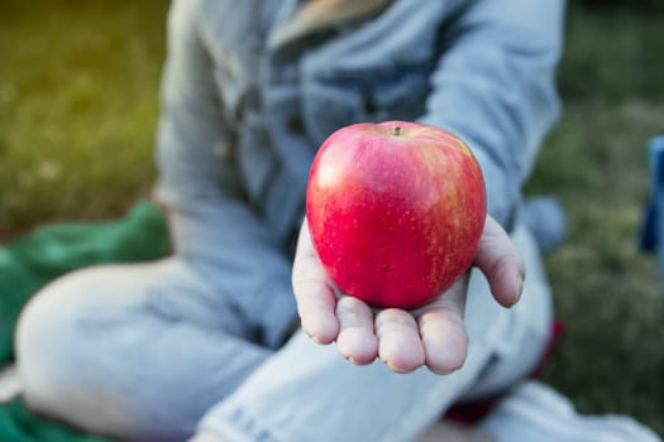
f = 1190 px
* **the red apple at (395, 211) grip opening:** 7.7 cm.
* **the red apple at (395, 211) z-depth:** 48.5 cm.
